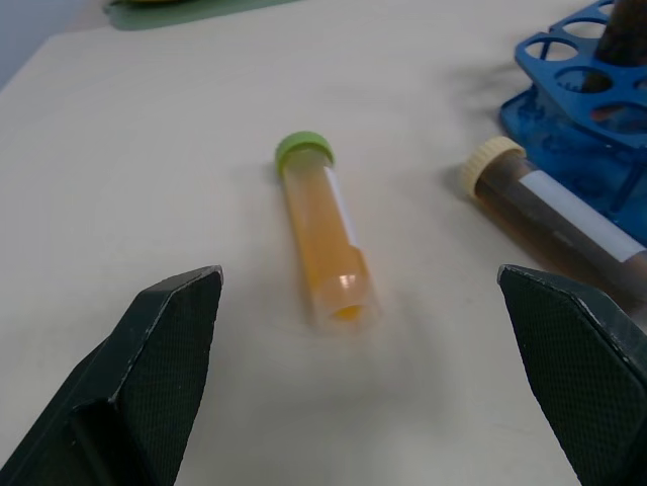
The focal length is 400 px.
Input: What's the distance from my viewpoint to the surface at (235, 189) in mm? Format: JSON
Output: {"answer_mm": 235}
Input: depth from camera for the yellow tube at (326, 238)
Answer in mm. Format: JSON
Output: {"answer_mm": 171}
Input: How far off is the surface at (447, 416) from whoever took this picture in mm? Format: JSON
Output: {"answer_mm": 137}
